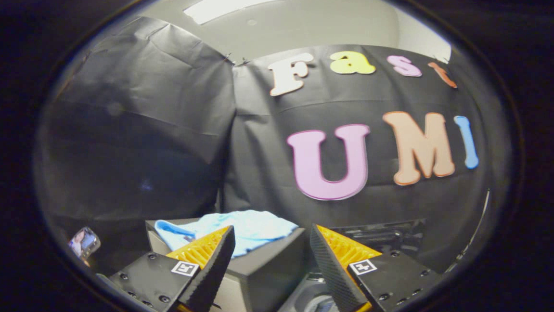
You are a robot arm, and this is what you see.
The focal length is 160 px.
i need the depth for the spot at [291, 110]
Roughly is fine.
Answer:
approximately 65 centimeters
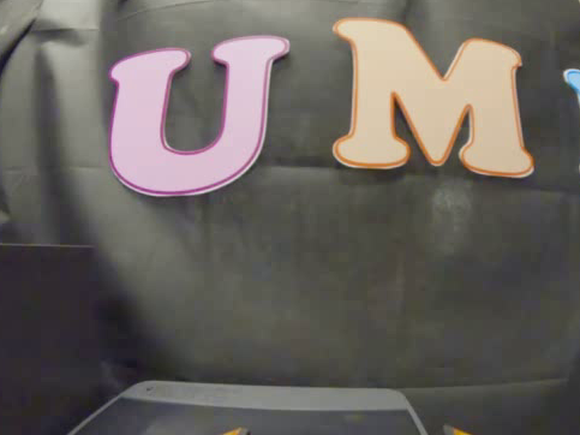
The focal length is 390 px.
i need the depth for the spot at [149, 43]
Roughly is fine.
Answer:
approximately 62 centimeters
